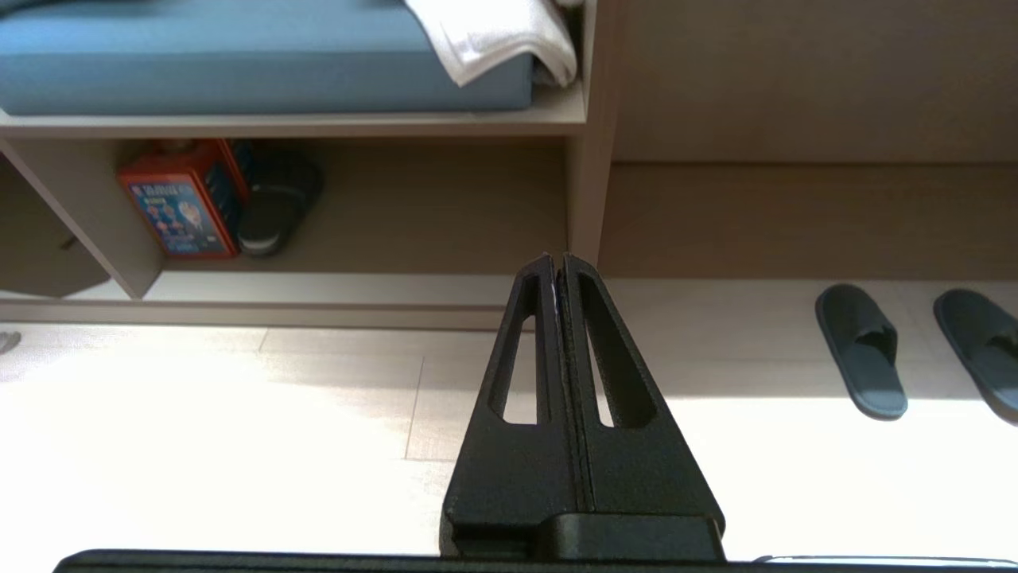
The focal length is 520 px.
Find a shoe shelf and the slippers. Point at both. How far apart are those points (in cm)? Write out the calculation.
Shoe shelf: pixel (358, 290), depth ~ 94.6 cm
Slippers: pixel (863, 350), depth ~ 89.0 cm
Gap across the image ~ 89.2 cm
Depth gap = 94.6 - 89.0 = 5.6 cm
Straight-line distance = sqrt(gap across the image**2 + depth gap**2) = sqrt(89.2**2 + 5.6**2) = 89.4 cm
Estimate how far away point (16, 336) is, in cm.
99.0
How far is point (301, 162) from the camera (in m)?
1.098
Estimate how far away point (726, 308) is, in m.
0.987
